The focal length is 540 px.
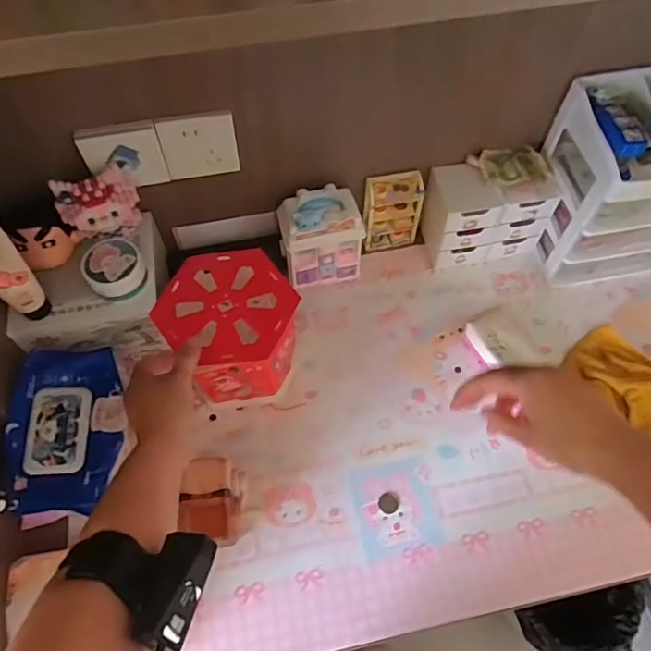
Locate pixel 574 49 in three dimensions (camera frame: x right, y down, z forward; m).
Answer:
(0.296, -0.328, 0.645)

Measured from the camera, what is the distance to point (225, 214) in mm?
745

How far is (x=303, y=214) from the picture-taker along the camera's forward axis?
0.686 meters

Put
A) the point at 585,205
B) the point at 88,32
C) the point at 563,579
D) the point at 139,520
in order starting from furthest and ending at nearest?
the point at 585,205, the point at 563,579, the point at 139,520, the point at 88,32

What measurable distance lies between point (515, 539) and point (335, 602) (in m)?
0.221

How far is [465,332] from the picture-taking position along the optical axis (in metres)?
0.740

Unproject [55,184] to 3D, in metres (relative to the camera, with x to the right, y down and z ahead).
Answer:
(-0.300, -0.157, 0.603)

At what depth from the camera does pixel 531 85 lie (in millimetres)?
669

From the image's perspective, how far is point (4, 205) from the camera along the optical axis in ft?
1.954

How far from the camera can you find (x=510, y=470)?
0.665 meters

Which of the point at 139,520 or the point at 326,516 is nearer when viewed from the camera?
the point at 139,520

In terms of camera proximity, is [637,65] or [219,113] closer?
[219,113]

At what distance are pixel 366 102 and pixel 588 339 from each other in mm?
436

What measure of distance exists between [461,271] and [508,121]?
21.7 centimetres

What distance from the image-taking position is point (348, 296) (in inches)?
30.99

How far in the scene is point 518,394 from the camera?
44.4 centimetres

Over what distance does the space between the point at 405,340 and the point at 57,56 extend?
53.8cm

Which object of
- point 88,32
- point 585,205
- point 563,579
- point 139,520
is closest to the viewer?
point 88,32

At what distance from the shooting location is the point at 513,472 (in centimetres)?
66.4

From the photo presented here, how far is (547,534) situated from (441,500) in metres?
0.125

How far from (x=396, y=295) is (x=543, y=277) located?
229 millimetres

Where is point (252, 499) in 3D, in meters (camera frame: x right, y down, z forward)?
(-0.087, 0.209, 0.650)

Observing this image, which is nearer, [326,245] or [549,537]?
[549,537]
